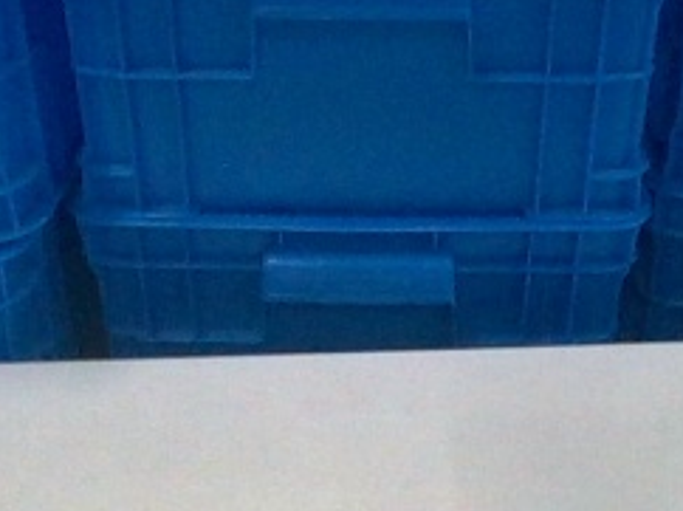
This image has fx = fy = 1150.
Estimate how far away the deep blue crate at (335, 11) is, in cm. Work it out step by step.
Real size: about 28.4 cm
Edges: (69, 11), (656, 11)
Size in pixels = 656 - 69 = 587 px
Depth = focal length * real size / size in pixels = 1150 * 28.4 / 587 = 55.6 cm
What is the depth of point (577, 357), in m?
0.59
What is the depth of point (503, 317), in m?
0.64
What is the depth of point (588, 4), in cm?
55.3
